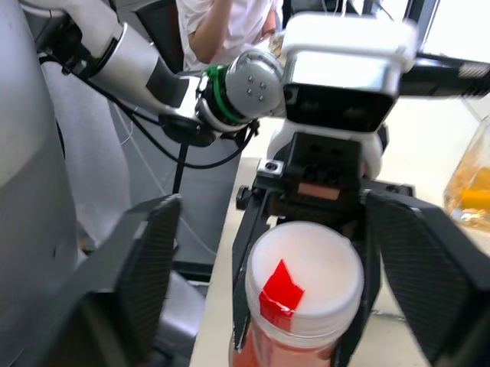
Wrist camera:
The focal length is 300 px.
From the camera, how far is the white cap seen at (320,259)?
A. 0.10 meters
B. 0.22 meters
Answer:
A
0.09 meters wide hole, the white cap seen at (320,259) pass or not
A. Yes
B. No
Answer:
A
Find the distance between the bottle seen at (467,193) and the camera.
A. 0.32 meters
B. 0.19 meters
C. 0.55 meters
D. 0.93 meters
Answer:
A
